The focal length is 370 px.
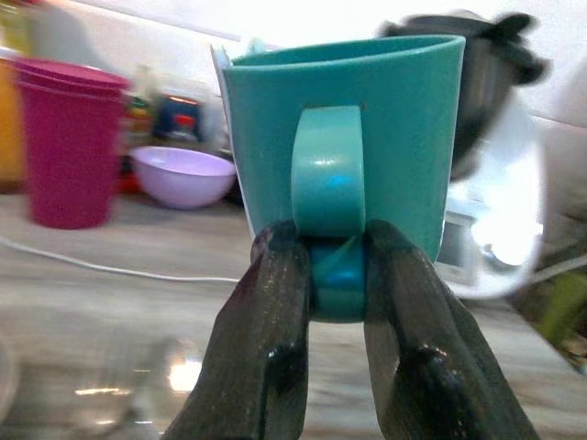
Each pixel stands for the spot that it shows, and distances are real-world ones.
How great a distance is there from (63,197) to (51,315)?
0.15 meters

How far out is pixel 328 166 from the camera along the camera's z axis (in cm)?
7.8

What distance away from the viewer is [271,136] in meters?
0.10

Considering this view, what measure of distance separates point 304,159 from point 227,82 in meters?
0.05

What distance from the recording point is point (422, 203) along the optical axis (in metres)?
0.12

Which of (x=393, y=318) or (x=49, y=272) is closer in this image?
(x=393, y=318)

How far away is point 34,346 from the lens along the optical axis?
0.24m

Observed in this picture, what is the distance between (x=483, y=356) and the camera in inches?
2.43

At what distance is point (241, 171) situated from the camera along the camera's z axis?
0.421 ft

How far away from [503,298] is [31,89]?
56.9 cm

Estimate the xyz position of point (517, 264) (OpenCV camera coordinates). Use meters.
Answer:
(0.250, 0.055, 0.417)

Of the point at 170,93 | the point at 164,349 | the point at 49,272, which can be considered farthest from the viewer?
the point at 170,93

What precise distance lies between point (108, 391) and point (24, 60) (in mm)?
309

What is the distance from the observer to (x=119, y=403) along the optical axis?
8.44 inches

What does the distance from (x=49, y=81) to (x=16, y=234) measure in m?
0.15

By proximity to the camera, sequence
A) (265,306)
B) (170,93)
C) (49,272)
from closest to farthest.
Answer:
(265,306) < (49,272) < (170,93)

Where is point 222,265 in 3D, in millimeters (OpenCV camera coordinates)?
(-74, 52, 388)

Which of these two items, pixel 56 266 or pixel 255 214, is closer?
pixel 255 214

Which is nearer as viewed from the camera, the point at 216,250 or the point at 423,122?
the point at 423,122

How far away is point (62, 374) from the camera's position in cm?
22.4

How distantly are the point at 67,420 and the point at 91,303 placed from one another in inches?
4.14

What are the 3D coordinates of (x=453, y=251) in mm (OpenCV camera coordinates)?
(180, 41, 422)

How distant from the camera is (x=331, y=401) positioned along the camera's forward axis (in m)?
0.25
